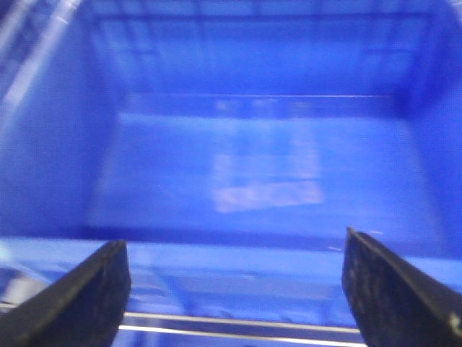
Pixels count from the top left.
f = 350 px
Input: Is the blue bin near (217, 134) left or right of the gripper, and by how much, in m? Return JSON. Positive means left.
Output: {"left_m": 0.021}
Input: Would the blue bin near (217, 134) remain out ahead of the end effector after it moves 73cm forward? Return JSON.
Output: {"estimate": false}
